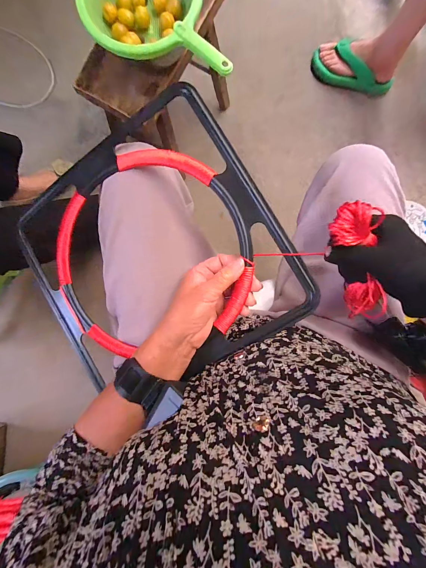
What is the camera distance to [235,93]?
0.80 metres

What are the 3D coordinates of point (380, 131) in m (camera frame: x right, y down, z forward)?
(0.542, -0.491, 0.797)

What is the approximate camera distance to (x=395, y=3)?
794 millimetres

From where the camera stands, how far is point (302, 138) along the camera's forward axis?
0.81 metres

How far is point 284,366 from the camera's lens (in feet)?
0.78

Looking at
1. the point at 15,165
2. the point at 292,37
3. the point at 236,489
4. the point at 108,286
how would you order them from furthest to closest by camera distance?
the point at 292,37, the point at 15,165, the point at 108,286, the point at 236,489

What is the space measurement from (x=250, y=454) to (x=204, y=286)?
168 millimetres

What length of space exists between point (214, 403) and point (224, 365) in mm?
56

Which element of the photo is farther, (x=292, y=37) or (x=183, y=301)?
(x=292, y=37)

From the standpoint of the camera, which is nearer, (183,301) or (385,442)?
(385,442)

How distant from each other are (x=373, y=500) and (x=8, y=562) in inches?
11.50

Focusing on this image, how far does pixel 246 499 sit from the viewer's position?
0.15 metres

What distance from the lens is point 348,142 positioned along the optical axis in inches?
31.72

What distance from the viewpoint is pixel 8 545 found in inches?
8.35

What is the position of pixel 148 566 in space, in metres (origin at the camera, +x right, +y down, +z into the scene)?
(-0.035, 0.152, 0.133)

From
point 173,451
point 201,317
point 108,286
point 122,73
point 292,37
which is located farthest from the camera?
point 292,37

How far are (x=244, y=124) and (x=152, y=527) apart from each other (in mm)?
945

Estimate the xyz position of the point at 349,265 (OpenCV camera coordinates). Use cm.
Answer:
(16.9, -2.3, 30.5)

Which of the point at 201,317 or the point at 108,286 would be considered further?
the point at 108,286

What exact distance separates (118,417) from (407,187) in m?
1.04

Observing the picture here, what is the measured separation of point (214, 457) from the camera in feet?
0.57

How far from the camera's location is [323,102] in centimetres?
80.4

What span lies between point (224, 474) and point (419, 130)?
3.610 ft
